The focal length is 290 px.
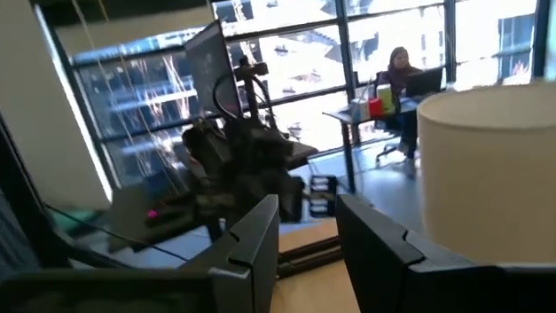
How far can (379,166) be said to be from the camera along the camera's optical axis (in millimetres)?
3336

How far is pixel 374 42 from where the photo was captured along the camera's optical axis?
3620 mm

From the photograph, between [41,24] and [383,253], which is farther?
[41,24]

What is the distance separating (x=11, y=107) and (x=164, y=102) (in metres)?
1.417

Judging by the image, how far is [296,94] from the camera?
3717 millimetres

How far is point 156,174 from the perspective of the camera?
136.0 cm

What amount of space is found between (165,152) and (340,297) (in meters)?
3.305

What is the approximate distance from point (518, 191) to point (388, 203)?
2.469 metres

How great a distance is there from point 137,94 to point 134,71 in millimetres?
257

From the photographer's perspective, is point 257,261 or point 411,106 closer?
point 257,261

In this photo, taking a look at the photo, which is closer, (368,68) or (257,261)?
(257,261)

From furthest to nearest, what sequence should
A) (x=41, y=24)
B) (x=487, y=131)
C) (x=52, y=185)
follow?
(x=52, y=185) → (x=41, y=24) → (x=487, y=131)

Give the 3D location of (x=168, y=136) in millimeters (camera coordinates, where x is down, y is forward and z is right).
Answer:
(-236, 3501, -1315)

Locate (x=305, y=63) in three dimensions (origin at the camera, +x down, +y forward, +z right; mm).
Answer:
(-1182, 3636, 351)

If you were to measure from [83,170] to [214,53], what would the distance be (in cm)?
290.1

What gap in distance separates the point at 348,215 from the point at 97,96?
385.7 centimetres

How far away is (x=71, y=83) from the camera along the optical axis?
3121 mm

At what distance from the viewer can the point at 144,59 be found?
3.271 metres

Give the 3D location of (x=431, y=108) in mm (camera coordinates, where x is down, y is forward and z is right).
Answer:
(-52, 304, 165)

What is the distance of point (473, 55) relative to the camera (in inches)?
147.86

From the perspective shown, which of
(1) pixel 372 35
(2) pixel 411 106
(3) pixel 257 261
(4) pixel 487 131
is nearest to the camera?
(3) pixel 257 261

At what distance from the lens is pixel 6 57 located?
9.205 ft

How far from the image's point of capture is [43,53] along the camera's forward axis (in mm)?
2885
